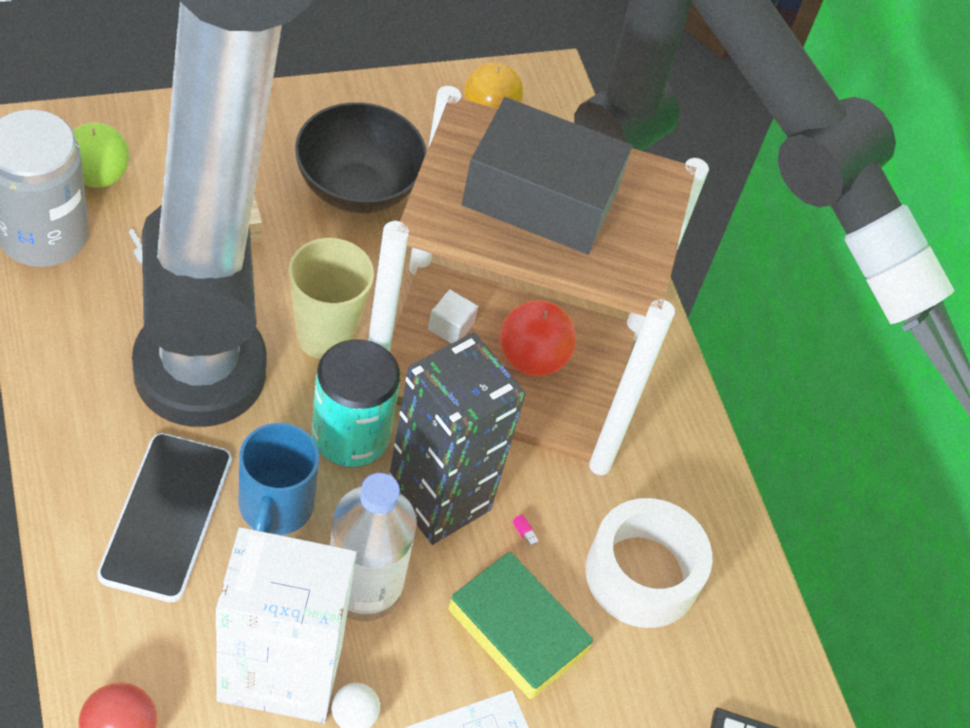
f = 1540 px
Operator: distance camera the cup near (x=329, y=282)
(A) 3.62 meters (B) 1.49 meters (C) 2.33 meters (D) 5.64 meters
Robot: (B) 1.49 meters
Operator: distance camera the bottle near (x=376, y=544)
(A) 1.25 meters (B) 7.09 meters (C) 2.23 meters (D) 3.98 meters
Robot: (A) 1.25 meters
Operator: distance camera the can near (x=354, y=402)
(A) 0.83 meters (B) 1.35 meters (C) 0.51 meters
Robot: (B) 1.35 meters
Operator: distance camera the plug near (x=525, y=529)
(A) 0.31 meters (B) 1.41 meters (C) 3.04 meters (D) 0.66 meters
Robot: (B) 1.41 meters
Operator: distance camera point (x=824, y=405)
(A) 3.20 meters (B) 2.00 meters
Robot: (B) 2.00 meters
